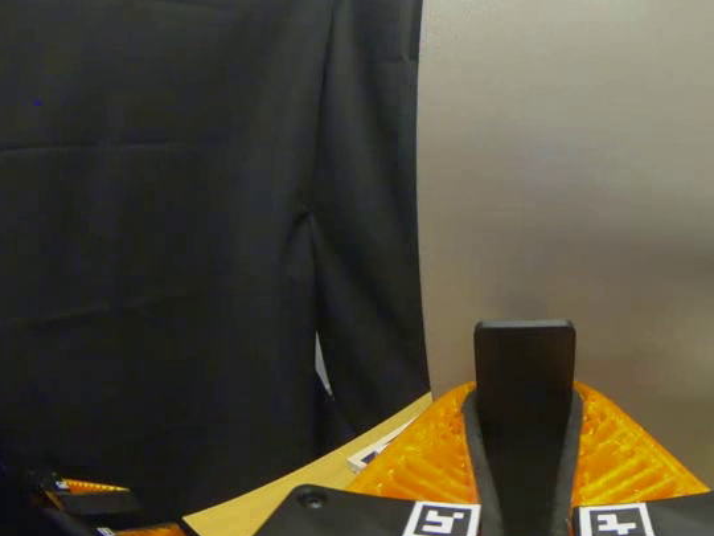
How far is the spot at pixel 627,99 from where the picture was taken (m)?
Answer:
0.112
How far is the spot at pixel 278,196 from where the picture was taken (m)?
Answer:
1.004
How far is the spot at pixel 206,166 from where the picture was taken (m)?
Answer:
0.969
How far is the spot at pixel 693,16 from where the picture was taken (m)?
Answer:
0.088
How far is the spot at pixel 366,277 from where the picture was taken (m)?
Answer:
0.946
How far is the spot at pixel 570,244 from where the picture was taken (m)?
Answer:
0.136
